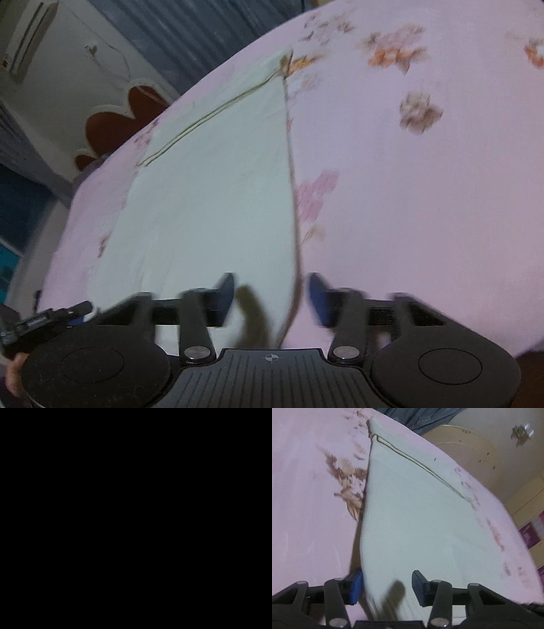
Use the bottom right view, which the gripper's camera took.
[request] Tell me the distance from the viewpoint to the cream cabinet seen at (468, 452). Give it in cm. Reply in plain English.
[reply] Looking through the camera, the cream cabinet seen at (468, 452) is about 193.9 cm away.
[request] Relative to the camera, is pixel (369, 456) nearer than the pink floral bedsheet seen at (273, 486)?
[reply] Nope.
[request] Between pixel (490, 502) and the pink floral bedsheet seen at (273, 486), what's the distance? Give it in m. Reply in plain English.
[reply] Measured point to point, pixel (490, 502) and the pink floral bedsheet seen at (273, 486) are 0.992 m apart.
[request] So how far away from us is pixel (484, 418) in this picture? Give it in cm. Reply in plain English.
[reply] The estimated depth of pixel (484, 418) from the camera is 163.7 cm.
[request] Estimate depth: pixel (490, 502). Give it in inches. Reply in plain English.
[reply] From where the picture was taken, pixel (490, 502) is about 35.9 in away.
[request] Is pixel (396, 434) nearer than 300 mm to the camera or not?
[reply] Nope.
